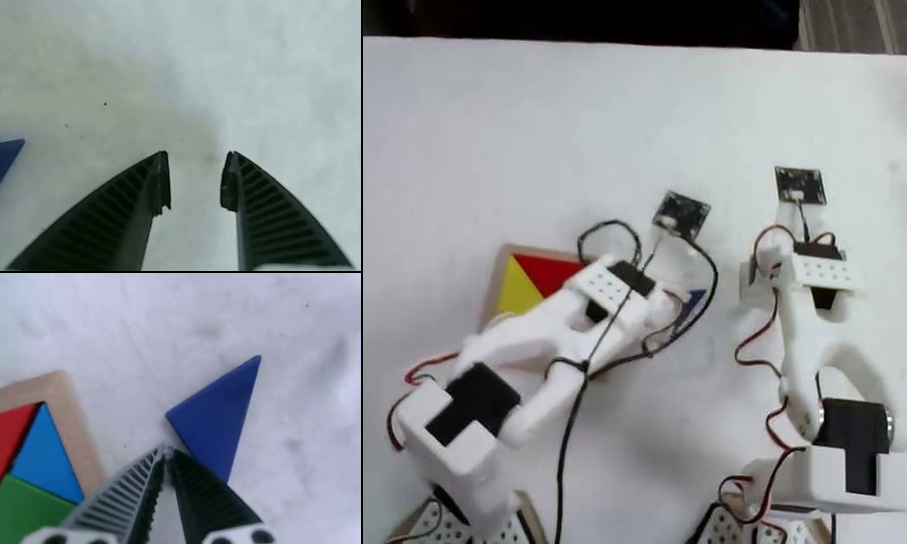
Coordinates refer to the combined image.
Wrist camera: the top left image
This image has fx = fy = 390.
* **point (15, 59) → point (248, 140) length (mm):** 81
* **closer: point (250, 201) or point (15, 59):** point (250, 201)
* **point (75, 13) depth (mm):** 120
* **point (193, 87) to point (351, 120) dist (mm):** 52
* **range to point (149, 68) (mm):** 124
* **line length point (250, 201) to point (75, 13) (mm):** 78
* **measured depth of point (351, 120) (mm):** 125
